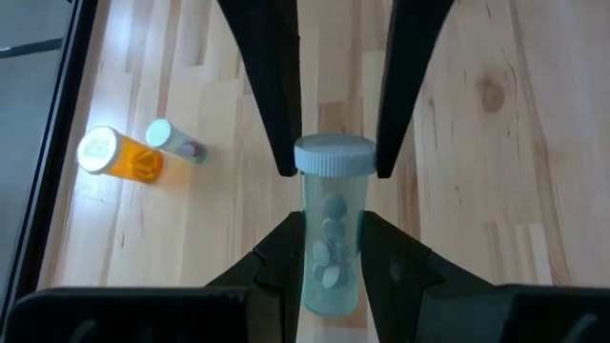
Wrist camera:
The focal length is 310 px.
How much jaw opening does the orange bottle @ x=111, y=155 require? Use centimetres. 3.9 cm
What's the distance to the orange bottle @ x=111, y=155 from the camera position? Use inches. 10.9 in
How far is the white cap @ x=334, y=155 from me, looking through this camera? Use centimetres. 8.9 cm
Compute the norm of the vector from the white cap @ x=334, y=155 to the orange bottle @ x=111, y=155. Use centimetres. 26.5 cm
